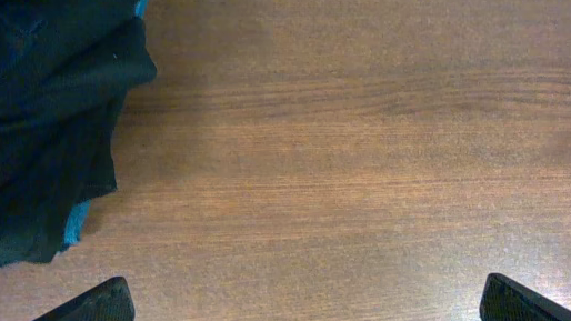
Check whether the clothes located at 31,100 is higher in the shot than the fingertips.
Yes.
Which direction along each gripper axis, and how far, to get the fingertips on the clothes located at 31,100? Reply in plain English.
Looks like 14.2 centimetres to the left, 2.3 centimetres up and 10.8 centimetres forward.
